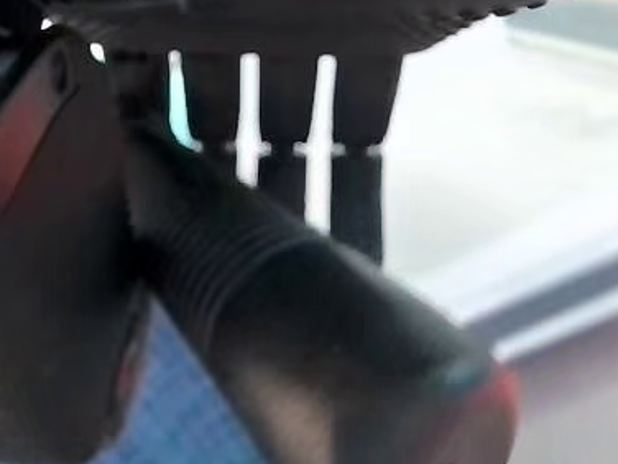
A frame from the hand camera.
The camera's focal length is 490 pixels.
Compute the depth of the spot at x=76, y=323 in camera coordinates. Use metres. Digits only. 0.074
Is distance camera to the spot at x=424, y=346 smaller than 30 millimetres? no
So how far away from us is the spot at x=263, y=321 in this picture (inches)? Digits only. 2.8
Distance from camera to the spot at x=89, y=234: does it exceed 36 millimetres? yes
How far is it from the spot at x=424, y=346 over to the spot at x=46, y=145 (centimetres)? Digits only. 5.6
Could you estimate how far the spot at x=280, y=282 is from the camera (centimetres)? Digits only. 7.4
